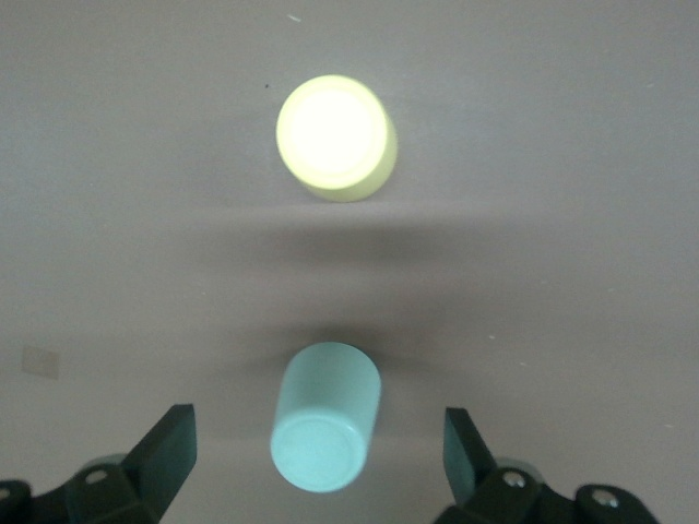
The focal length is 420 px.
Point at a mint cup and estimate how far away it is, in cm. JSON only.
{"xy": [331, 384], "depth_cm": 26.8}
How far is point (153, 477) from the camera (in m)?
0.12
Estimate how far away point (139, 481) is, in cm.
11.2
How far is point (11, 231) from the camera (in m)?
0.31
